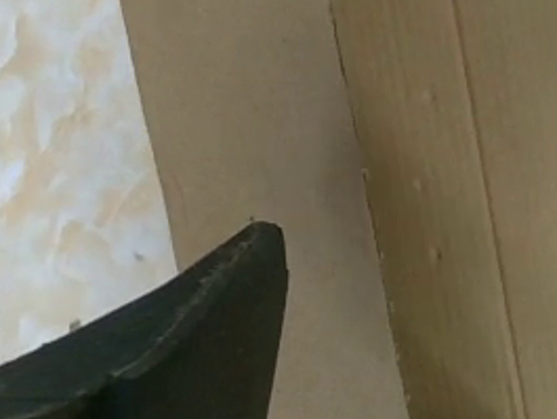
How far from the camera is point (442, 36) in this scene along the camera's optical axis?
0.815 feet

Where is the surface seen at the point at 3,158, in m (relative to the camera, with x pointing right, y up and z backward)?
(-0.093, 0.018, -0.303)

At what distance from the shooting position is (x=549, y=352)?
259 mm

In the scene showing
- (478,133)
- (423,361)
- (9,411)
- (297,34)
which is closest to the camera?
(9,411)

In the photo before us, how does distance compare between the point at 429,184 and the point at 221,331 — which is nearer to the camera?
the point at 221,331

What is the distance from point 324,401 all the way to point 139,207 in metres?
0.13

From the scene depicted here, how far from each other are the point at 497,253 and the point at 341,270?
0.10m

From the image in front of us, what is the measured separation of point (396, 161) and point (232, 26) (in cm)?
10.4

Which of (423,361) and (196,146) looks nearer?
(196,146)

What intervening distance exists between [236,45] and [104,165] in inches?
5.15

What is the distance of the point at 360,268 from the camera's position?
0.17m

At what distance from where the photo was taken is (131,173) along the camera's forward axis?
0.950 ft

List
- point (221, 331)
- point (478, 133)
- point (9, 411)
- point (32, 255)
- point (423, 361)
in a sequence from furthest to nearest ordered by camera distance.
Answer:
point (32, 255)
point (423, 361)
point (478, 133)
point (221, 331)
point (9, 411)

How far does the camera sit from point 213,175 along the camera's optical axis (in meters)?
0.18

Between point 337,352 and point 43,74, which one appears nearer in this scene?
point 337,352

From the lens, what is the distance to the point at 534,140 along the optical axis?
246 millimetres

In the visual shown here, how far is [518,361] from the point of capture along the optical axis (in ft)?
0.86

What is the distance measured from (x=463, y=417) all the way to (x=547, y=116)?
103mm

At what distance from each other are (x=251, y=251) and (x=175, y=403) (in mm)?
39

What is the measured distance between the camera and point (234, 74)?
0.571 ft

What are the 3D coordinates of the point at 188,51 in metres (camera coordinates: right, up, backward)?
(-0.019, 0.033, -0.177)

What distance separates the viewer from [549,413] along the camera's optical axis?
0.863 feet

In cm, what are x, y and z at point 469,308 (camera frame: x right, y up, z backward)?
(6.2, -3.2, -26.4)
